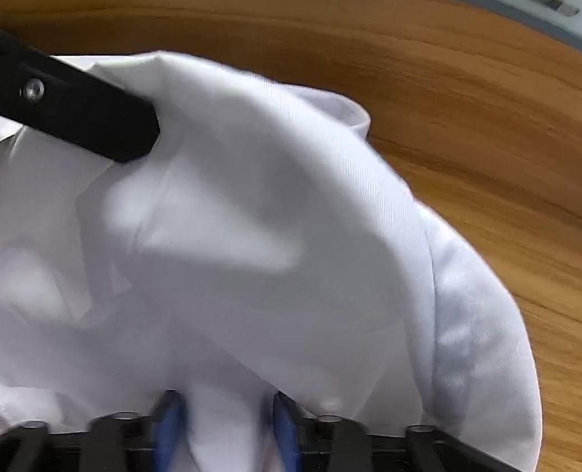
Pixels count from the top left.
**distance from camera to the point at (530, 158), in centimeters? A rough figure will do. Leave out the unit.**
30

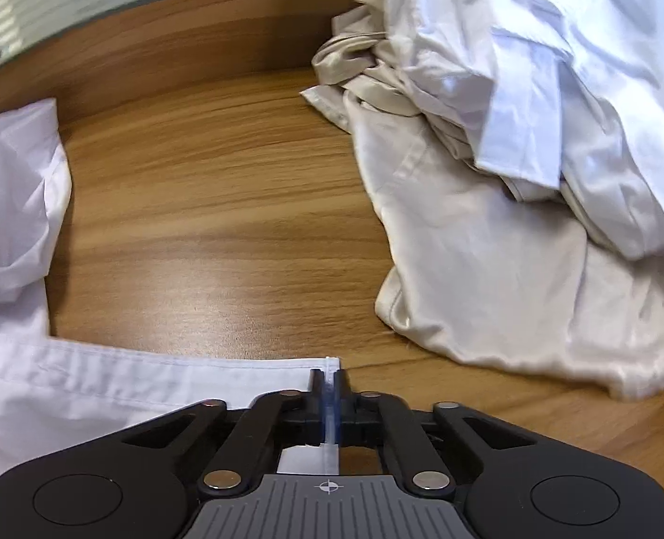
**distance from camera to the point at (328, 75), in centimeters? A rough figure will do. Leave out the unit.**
32

